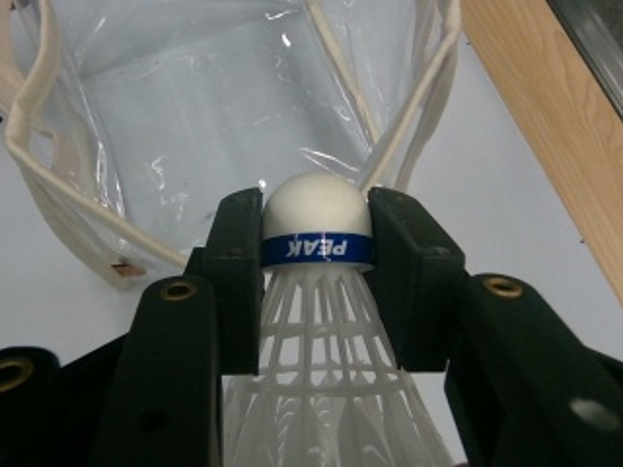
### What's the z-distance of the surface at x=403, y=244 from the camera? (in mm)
88 millimeters

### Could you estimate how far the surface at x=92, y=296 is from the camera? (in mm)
336 millimeters

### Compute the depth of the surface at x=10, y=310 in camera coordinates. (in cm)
33.2 centimeters

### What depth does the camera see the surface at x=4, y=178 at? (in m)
0.356 meters

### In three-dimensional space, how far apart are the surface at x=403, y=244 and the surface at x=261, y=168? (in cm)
28.6 centimeters

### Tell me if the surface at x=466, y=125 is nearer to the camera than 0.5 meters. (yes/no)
yes

